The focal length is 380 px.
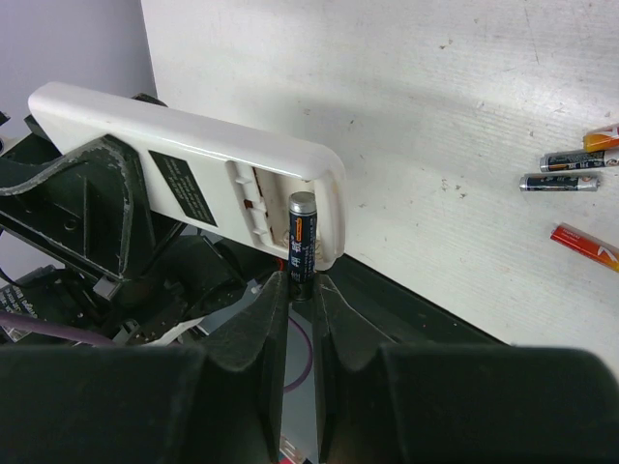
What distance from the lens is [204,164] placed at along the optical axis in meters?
0.122

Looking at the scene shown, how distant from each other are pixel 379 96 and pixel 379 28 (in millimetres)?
49

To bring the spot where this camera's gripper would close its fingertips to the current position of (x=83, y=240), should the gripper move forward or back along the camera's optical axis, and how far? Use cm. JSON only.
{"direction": "forward", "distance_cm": 3.9}

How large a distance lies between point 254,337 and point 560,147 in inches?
9.52

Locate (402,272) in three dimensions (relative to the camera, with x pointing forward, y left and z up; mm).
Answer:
(368, -92, -40)

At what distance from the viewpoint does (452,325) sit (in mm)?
353

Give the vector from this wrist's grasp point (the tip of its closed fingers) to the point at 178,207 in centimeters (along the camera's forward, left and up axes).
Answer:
(0.6, 5.0, 2.8)

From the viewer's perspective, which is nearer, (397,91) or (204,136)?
(204,136)

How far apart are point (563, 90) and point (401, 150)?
0.388ft

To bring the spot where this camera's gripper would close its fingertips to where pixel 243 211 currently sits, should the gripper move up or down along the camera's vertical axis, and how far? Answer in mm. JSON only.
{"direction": "up", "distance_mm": 26}

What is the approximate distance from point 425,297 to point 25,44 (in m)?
0.551

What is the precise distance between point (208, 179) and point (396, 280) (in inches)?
11.27

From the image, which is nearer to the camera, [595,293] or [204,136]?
[204,136]

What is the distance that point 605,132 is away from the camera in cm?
21.1

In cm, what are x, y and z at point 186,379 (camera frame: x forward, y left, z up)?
(3.2, 1.0, -1.3)

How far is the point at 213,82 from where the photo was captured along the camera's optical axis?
446 millimetres

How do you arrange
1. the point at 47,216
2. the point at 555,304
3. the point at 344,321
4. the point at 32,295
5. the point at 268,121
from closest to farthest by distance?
the point at 344,321 < the point at 47,216 < the point at 32,295 < the point at 555,304 < the point at 268,121

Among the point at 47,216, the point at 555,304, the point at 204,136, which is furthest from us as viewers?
the point at 555,304

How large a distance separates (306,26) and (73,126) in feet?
0.809

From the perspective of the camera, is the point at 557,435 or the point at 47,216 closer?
the point at 557,435

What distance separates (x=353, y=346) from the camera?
7.5 cm

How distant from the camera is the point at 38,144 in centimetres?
20.5

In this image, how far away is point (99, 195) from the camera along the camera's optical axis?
164mm

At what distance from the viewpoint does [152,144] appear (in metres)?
0.126

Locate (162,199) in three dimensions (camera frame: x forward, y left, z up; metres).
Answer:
(0.156, 0.060, 0.013)

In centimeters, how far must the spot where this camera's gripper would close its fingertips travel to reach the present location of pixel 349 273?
27.6

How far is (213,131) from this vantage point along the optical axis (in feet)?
0.394
